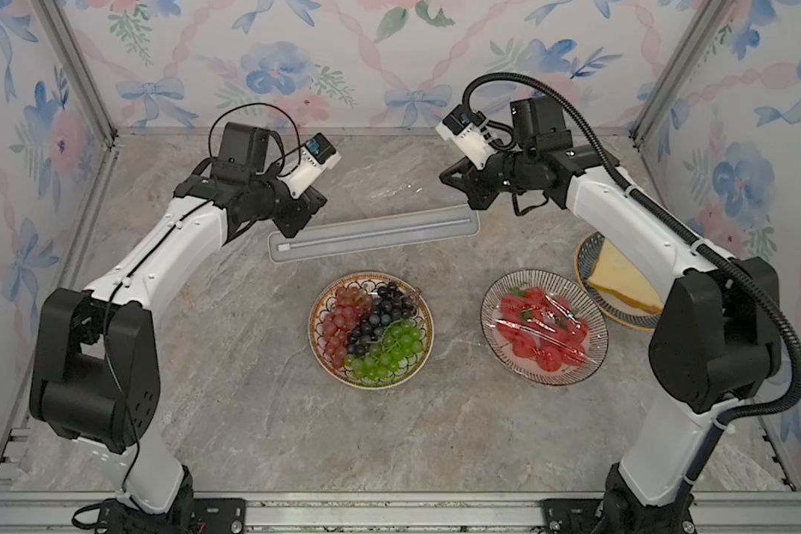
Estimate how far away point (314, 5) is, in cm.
104.2
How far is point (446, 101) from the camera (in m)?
1.214
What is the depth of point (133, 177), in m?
1.159
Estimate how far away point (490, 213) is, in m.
1.100
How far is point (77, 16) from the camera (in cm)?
104.7
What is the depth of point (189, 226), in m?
0.587
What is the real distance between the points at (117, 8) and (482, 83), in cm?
71.4
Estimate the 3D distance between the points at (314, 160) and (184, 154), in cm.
52.2
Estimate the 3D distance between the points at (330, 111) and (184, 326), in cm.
55.1
